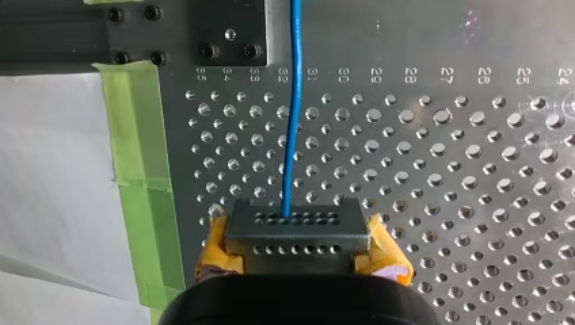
The spot at (x=442, y=249) further away than the spot at (x=156, y=247)? Answer: no
Please tell me the depth of the spot at (x=29, y=52) as seen from the camera. In centimeters, please. Leave out the unit. Answer: 33.4
Less than 20 centimetres from the camera: is that where the spot at (x=530, y=237) is? Answer: no
Quick one: depth of the spot at (x=376, y=123) (centimeters)? Leave out the unit. Answer: 25.9
Depth to the spot at (x=285, y=222), please. In centimeters, please. Leave out the unit. Answer: 12.1
Please report the distance between the lens and the spot at (x=11, y=237). In centimeters, please. Leave out the unit. Answer: 41.3
